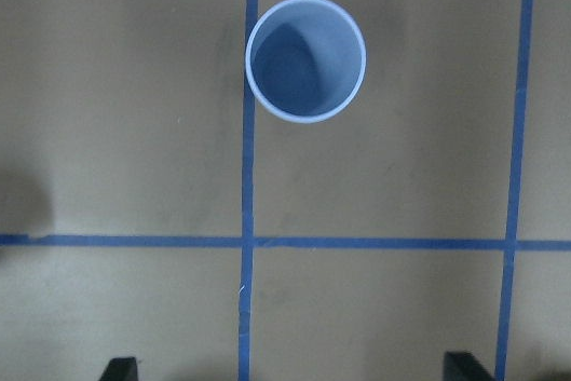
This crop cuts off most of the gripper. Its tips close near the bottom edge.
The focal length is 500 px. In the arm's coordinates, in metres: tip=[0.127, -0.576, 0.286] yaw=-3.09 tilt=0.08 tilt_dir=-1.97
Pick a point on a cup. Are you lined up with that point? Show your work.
Cup: at (307, 46)
Where the gripper would land: (255, 237)
Error right in the image: about 0.045 m
Error up in the image: about 0.158 m
Image right, in the arm's axes = (cos(yaw), sin(yaw)) = (cos(-3.09), sin(-3.09)) = (-0.999, -0.052)
Image up, in the arm's axes = (-sin(yaw), cos(yaw)) = (0.052, -0.999)
Move = error right * image right + error up * image up = 0.045 * (-0.999, -0.052) + 0.158 * (0.052, -0.999) = (-0.037, -0.160) m
Goal = tip + move = (0.127, -0.576) + (-0.037, -0.160) = (0.090, -0.736) m
Length of the move = sqrt((-0.037)^2 + (-0.160)^2) = 0.164 m
Lined up (within 0.02 m)? 0.164 >= 0.02, so no
